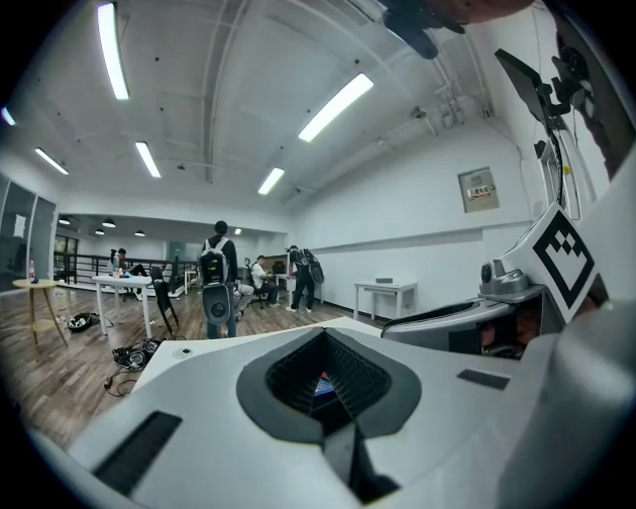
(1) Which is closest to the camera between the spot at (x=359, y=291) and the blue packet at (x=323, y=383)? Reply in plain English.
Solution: Weighing the spot at (x=359, y=291) against the blue packet at (x=323, y=383) for camera distance, the nearer is the blue packet at (x=323, y=383).
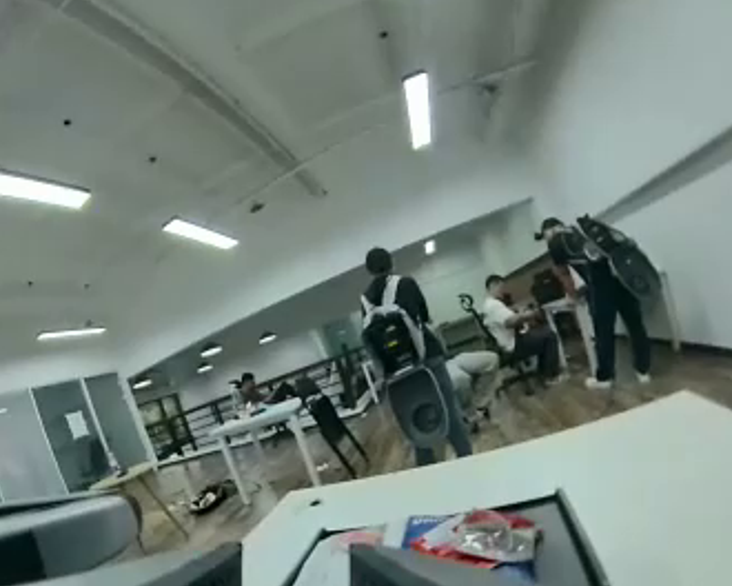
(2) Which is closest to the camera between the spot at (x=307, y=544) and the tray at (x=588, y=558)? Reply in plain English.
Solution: Weighing the spot at (x=307, y=544) against the tray at (x=588, y=558) for camera distance, the nearer is the tray at (x=588, y=558).
